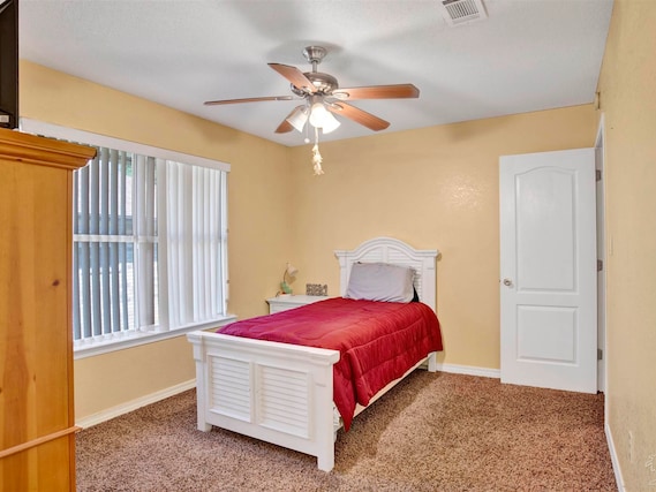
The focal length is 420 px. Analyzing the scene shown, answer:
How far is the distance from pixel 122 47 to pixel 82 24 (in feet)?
0.91

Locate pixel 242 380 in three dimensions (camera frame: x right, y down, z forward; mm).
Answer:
(-528, 837, 2653)

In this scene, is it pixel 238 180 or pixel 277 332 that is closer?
pixel 277 332

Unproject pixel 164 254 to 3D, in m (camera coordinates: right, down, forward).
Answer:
(-1.36, 0.07, 3.57)

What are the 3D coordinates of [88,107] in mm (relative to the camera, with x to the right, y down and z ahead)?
(-1699, -982, 3067)

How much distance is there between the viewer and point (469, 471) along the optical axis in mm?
2264

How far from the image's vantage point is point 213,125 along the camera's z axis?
407 cm

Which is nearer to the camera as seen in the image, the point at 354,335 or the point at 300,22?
the point at 300,22

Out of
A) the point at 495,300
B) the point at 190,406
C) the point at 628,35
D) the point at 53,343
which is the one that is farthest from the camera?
the point at 495,300

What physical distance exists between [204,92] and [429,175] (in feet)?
7.35

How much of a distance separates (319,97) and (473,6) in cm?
96

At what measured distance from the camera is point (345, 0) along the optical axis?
207 cm

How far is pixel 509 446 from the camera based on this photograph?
253 centimetres

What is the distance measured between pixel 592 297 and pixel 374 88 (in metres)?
2.50

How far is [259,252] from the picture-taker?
182 inches

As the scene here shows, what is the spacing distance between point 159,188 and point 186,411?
1779 mm

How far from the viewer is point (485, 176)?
3954 mm

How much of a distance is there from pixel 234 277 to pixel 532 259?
9.14ft

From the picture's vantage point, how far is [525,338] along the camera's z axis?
11.9ft

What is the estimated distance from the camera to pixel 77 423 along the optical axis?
2.99m

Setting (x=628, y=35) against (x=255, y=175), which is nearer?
(x=628, y=35)

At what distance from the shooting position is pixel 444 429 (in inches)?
110

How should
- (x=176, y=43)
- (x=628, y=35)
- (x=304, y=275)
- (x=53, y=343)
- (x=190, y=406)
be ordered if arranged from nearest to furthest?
1. (x=53, y=343)
2. (x=628, y=35)
3. (x=176, y=43)
4. (x=190, y=406)
5. (x=304, y=275)
